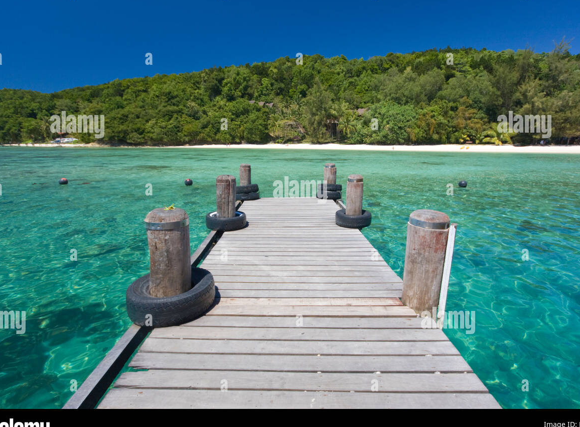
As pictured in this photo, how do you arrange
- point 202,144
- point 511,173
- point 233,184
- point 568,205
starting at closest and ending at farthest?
point 233,184 < point 568,205 < point 511,173 < point 202,144

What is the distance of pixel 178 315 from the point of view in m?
3.32

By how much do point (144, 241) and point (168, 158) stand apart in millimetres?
32298

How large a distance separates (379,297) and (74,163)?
36.5 meters

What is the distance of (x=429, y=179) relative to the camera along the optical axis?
19.2 m

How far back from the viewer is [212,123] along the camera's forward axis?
7280 centimetres

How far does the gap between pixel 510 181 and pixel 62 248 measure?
73.1 feet

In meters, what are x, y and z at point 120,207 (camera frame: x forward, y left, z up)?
(12.19, 6.64, 0.25)

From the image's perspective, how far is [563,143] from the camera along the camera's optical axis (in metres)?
49.4

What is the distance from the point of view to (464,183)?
16.2m

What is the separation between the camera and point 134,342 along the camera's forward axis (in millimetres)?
3120

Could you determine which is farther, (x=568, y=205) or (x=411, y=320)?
(x=568, y=205)

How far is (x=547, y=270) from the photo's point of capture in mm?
6385

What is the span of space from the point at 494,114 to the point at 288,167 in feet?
159

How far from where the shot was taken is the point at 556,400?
337 centimetres

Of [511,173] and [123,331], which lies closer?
[123,331]

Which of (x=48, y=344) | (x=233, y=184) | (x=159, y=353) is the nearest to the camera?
(x=159, y=353)

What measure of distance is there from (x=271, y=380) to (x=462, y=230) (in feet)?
27.9

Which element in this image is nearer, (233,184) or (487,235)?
(233,184)

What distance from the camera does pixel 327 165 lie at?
1076cm

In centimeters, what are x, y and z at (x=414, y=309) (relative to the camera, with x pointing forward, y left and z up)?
(360, -150, -115)

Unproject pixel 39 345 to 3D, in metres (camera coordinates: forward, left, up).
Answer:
(4.32, 3.46, -1.82)
